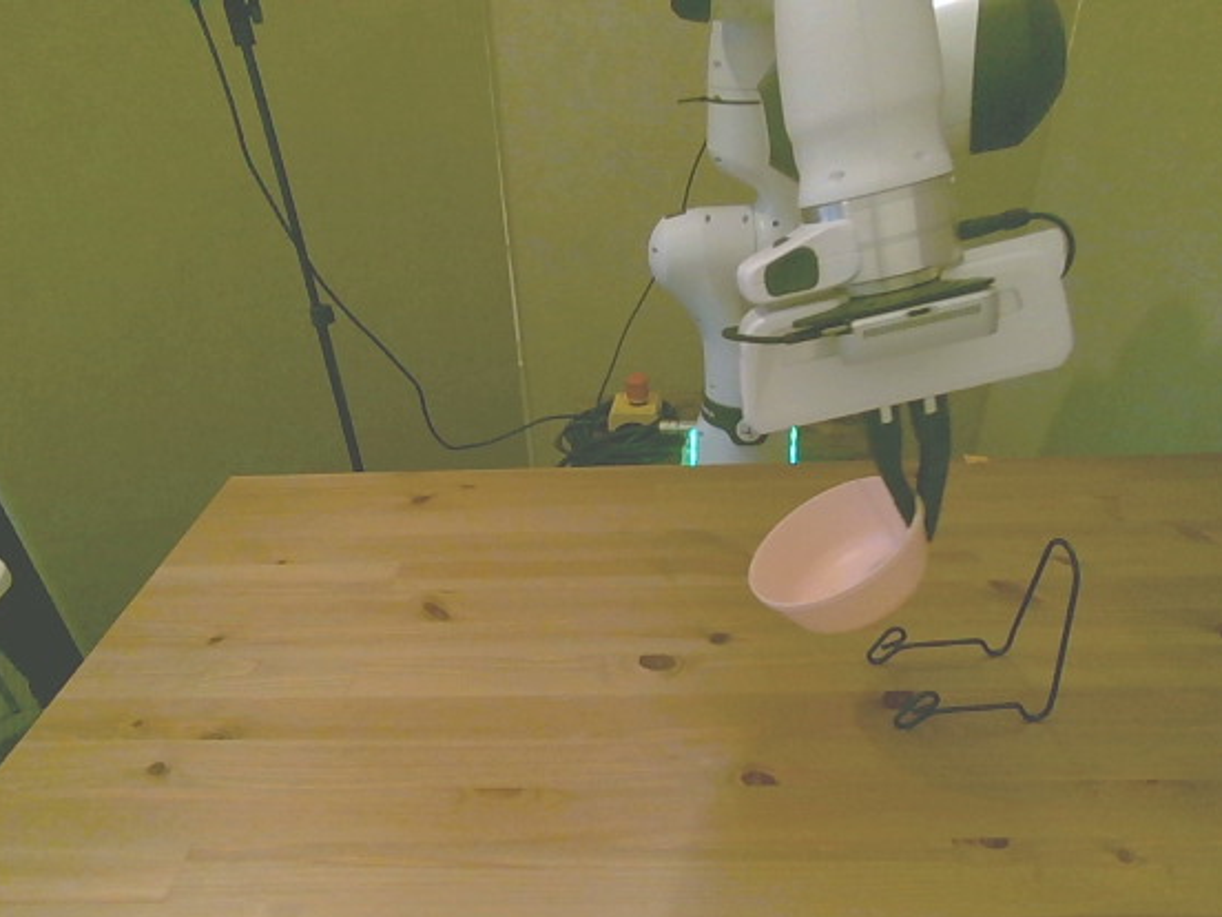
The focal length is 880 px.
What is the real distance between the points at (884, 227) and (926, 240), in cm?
2.5
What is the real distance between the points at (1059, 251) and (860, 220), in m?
0.129
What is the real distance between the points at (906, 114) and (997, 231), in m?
0.095
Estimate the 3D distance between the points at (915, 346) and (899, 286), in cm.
4.1
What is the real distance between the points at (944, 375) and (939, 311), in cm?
3.8
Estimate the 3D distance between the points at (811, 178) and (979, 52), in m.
0.130
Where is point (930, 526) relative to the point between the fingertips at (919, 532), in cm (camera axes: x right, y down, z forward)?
0.2, -0.4, -1.4
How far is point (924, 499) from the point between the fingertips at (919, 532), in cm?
2.9
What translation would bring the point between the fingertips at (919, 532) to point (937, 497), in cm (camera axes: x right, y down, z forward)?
0.4, -2.3, -2.1
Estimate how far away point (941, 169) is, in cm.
47.3
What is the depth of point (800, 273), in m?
0.493
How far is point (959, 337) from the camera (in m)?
0.515
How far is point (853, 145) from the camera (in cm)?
46.3
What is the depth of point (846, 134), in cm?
46.1
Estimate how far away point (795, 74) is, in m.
0.463
